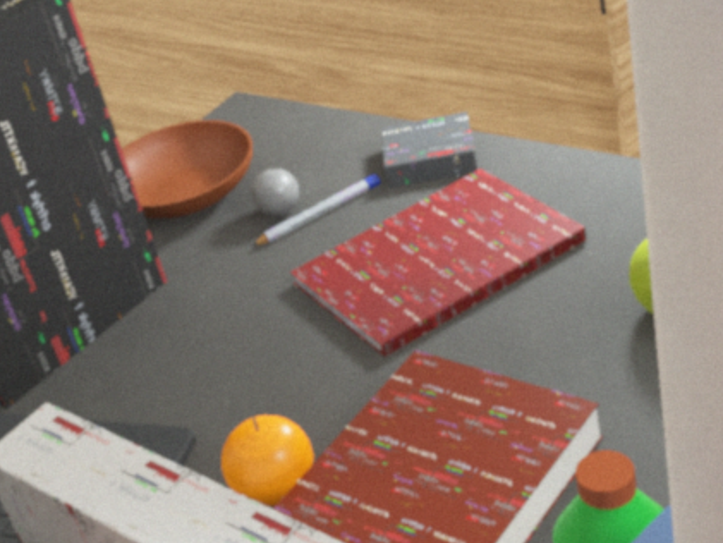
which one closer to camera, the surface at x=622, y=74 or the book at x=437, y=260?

The book at x=437, y=260 is closest.

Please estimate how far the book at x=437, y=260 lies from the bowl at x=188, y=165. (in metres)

The distance is about 0.345m.

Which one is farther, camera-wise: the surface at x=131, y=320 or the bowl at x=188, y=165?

The bowl at x=188, y=165 lies farther out.

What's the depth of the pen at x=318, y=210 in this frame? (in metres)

Depth: 1.252m.

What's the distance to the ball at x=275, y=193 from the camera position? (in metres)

The camera is 1.244m from the ball at x=275, y=193.

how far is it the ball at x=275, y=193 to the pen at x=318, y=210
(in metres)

The distance is about 0.043m.

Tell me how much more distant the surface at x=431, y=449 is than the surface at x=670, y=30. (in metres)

The gap is 0.503m.

